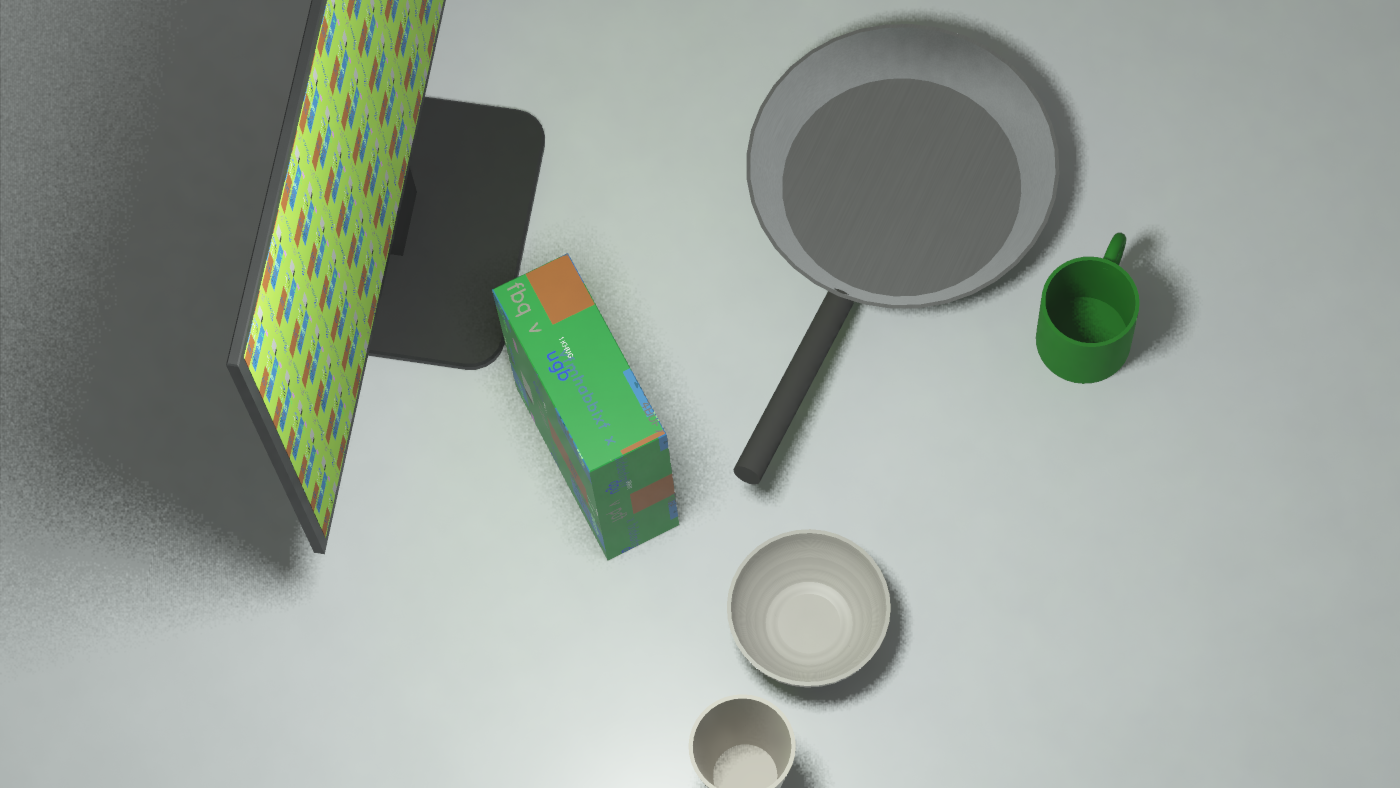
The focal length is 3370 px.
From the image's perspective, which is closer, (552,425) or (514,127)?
(552,425)

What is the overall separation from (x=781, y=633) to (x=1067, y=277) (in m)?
0.345

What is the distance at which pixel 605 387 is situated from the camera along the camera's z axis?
2363 mm

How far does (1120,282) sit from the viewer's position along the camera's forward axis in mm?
2529

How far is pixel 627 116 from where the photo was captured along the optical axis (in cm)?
265.8

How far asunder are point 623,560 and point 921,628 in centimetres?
22.9

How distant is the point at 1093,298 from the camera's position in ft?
8.477

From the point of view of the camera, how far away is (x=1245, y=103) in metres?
2.641

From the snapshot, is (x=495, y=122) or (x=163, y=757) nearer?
(x=163, y=757)

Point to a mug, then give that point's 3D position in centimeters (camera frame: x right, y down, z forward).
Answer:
(1088, 316), at (29.7, -5.9, 257.9)

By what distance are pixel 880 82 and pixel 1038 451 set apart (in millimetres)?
329

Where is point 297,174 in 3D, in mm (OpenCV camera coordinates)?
(-258, -141, 2163)

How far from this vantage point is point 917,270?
8.522 ft

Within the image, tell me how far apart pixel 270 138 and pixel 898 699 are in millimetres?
671

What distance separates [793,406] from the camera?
250.2cm

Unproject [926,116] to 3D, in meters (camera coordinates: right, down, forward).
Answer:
(0.178, -0.218, 2.644)

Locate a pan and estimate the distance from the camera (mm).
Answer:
[894, 183], 2624 mm

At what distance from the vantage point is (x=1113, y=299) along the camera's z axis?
256.6 cm
